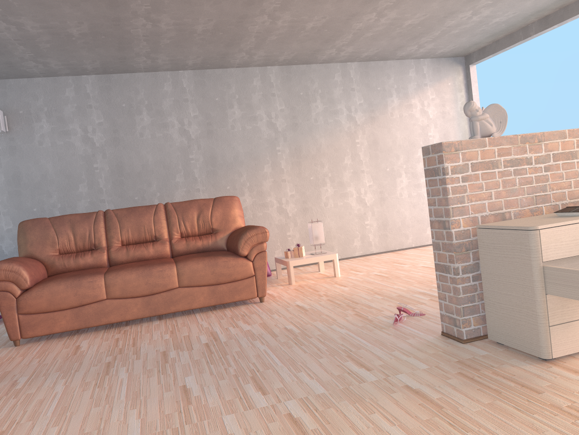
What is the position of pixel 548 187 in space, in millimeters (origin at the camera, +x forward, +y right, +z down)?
(2768, 1428, -164)

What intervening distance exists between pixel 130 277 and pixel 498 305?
2.75m

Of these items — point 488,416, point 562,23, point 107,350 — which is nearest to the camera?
point 488,416

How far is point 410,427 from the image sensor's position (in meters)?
1.80

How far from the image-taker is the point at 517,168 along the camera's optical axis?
8.89 feet

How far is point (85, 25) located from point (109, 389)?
3001 millimetres

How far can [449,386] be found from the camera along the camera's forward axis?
2109 millimetres

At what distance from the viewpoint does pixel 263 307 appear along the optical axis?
161 inches

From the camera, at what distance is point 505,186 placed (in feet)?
8.84

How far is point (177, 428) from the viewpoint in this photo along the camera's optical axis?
6.64 feet

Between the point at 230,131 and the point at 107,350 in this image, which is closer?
the point at 107,350

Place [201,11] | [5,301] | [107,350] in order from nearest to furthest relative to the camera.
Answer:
1. [107,350]
2. [5,301]
3. [201,11]

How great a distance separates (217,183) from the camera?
19.4 ft

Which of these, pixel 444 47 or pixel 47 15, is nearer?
pixel 47 15

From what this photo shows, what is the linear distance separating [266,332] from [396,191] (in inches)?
147

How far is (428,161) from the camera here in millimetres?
2724

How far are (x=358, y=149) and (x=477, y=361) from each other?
433cm

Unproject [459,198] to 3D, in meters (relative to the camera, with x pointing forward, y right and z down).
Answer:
(2.62, 0.89, -0.10)

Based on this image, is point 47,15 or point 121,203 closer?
point 47,15

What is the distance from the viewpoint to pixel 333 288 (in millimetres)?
4579

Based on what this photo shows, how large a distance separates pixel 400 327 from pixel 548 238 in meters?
1.13

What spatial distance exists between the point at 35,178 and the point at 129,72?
1538 millimetres

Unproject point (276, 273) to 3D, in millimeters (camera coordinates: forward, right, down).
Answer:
(5487, -139, 610)
